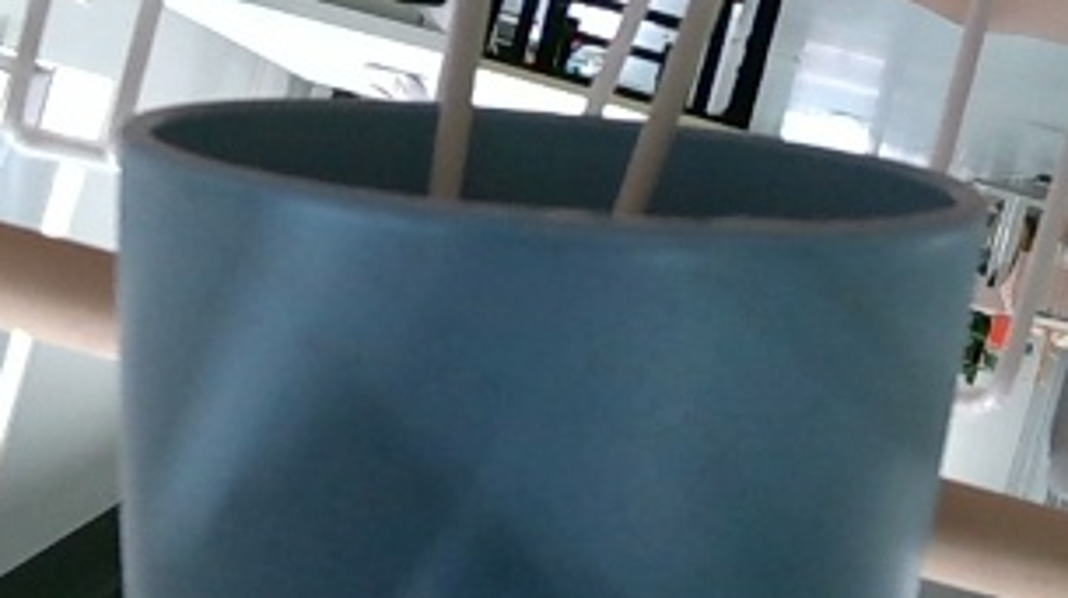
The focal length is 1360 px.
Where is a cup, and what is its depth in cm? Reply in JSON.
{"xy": [530, 568], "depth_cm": 10.6}
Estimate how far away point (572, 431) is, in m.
0.102
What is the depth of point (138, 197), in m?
0.113
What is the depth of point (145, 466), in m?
0.120
